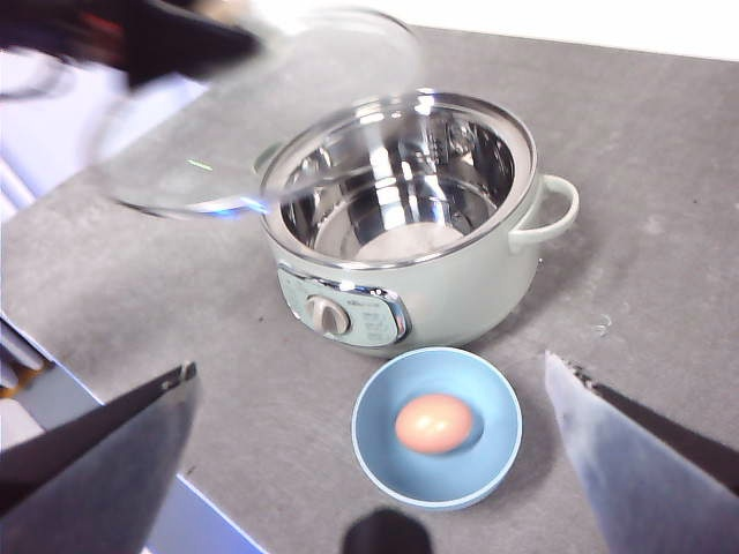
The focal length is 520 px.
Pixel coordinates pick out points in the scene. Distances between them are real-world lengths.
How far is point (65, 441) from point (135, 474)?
1.3 centimetres

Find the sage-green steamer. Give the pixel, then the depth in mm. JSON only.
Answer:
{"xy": [462, 300], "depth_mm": 398}

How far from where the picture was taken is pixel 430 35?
902 millimetres

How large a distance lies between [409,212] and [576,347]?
0.215 metres

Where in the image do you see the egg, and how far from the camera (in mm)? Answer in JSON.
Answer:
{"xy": [435, 424], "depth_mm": 383}

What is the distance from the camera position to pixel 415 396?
1.363 feet

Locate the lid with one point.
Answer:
(267, 104)

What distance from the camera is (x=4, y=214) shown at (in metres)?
1.347

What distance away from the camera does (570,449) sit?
0.351 feet

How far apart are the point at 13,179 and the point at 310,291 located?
130.1 centimetres

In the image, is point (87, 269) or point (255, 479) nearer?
point (255, 479)

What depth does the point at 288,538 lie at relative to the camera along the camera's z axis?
386 mm

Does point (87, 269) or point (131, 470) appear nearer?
point (131, 470)

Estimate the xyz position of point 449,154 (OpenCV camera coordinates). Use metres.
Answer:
(0.070, -0.120, 0.512)

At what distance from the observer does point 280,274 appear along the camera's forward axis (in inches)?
17.15

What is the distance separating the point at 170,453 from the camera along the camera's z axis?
4.03 inches

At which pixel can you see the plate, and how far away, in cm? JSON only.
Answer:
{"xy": [370, 443], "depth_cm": 38.7}

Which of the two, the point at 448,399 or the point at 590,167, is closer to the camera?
the point at 448,399

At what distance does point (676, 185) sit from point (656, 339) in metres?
0.203

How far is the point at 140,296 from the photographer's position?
0.597m

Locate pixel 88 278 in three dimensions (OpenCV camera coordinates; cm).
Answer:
(-35.2, 0.4, 63.6)
